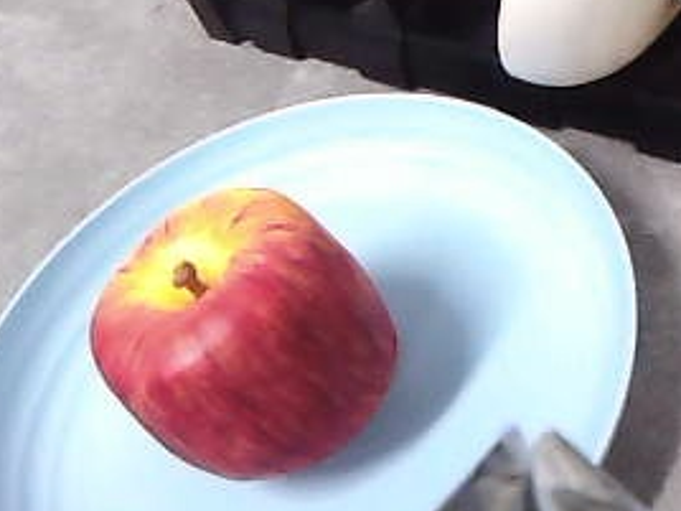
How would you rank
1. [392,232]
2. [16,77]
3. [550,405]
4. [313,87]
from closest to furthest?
[550,405], [392,232], [313,87], [16,77]

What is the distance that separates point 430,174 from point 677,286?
0.295 ft

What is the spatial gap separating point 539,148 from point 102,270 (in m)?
0.14

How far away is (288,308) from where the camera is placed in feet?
0.87

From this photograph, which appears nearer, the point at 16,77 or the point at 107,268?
the point at 107,268

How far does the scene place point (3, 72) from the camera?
20.19 inches

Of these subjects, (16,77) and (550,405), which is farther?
(16,77)

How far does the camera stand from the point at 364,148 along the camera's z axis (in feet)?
1.25

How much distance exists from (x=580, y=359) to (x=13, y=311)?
0.17m

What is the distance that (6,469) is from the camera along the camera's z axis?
1.135 ft

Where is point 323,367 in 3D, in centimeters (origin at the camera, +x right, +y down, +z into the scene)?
(-0.4, 2.7, 27.7)

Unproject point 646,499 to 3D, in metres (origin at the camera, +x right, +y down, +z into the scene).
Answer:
(0.077, 0.062, 0.283)

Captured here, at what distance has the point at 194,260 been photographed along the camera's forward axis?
285mm

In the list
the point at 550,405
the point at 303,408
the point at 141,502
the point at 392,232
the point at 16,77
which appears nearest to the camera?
the point at 303,408

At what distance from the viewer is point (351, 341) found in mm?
284

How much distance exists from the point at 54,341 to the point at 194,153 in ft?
0.24

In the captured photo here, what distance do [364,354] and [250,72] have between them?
7.68 inches

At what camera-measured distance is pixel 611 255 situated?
1.002ft

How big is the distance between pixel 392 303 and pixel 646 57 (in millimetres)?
108

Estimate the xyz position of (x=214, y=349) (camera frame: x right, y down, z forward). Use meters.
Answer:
(-0.028, 0.021, 0.266)

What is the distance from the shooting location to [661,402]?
0.979 ft

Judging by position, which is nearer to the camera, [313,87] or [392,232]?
[392,232]

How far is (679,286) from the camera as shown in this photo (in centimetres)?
32.0
